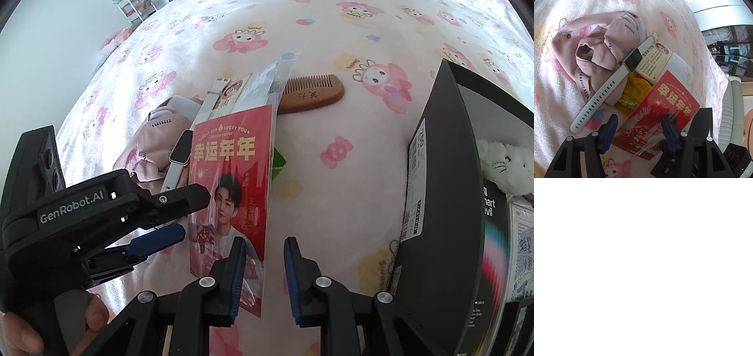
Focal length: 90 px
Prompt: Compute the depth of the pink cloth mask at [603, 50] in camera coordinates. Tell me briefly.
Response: Estimated at 8.9 cm.

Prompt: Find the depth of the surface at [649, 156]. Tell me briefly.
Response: About 13.0 cm.

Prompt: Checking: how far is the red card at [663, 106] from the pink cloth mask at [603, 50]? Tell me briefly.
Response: About 10.4 cm, straight-line.

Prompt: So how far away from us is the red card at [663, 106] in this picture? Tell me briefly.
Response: It's roughly 12.4 cm from the lens.

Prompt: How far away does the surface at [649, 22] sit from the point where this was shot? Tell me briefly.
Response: That's 16.3 cm.

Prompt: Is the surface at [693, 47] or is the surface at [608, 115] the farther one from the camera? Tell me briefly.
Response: Looks like the surface at [693, 47].

